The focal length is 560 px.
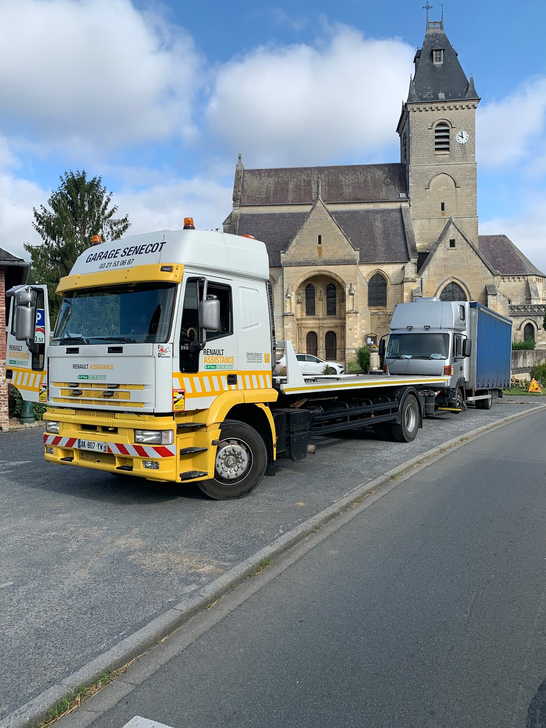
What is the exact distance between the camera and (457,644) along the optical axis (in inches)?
132

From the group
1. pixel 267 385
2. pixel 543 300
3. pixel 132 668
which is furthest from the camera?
pixel 543 300

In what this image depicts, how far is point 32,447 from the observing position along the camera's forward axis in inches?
413

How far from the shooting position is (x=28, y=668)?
10.1 ft

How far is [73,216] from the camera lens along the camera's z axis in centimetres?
3366

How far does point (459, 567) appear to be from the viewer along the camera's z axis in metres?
4.56

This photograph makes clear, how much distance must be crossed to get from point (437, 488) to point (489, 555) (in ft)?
8.25

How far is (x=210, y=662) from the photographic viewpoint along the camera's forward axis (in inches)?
125

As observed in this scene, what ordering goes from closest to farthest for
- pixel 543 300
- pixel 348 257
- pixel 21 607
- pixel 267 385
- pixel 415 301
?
pixel 21 607
pixel 267 385
pixel 415 301
pixel 348 257
pixel 543 300

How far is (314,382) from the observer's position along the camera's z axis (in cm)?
862

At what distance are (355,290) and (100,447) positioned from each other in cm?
4164

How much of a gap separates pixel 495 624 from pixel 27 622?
3.01 metres

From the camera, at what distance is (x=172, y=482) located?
747cm

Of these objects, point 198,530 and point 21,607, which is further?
point 198,530

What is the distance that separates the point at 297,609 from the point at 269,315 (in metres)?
4.06

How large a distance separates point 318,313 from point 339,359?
172 inches

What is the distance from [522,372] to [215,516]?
1226 inches

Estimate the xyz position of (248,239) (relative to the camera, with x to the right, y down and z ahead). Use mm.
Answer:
(-306, -1565, 7055)

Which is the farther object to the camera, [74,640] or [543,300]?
[543,300]

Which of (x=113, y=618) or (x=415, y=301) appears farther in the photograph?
(x=415, y=301)

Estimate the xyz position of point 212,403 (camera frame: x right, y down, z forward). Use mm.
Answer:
(-661, 436, 6148)

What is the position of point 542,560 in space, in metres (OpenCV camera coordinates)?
(2.26, 1.65, 4.71)

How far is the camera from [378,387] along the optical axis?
33.1ft
